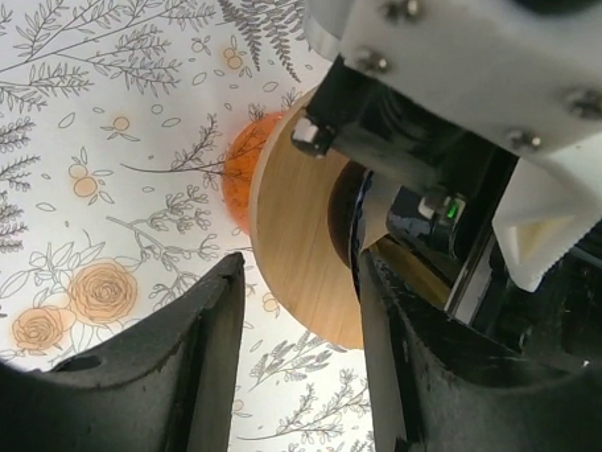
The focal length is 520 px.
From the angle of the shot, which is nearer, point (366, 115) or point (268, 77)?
point (366, 115)

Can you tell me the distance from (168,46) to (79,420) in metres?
0.290

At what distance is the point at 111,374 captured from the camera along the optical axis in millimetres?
67

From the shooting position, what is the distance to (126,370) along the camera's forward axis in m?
0.070

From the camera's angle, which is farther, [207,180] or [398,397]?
[207,180]

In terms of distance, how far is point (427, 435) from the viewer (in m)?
0.068

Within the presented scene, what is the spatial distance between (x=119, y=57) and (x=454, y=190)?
254mm

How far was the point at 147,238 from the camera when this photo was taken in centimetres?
32.0

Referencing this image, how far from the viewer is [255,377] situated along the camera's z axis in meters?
0.363

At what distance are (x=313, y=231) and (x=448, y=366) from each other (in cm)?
13.4

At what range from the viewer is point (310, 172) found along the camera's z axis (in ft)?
0.646

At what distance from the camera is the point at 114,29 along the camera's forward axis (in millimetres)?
291

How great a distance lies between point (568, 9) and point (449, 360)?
0.159ft

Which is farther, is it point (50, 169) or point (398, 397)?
point (50, 169)

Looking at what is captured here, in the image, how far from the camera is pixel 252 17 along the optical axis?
0.317 metres

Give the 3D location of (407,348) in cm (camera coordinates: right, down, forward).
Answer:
(1.7, 2.0, 8.5)

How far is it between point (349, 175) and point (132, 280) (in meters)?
0.181

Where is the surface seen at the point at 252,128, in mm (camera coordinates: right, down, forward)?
(-31, -62, 330)

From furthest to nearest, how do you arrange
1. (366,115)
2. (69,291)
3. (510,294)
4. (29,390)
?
1. (69,291)
2. (510,294)
3. (366,115)
4. (29,390)

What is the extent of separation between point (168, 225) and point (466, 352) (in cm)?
26.8

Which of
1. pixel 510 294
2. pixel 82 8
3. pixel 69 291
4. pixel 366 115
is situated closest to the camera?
pixel 366 115

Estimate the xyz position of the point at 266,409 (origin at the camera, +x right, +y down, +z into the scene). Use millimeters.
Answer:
(-25, 128, 371)

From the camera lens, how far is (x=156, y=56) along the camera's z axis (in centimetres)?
30.2
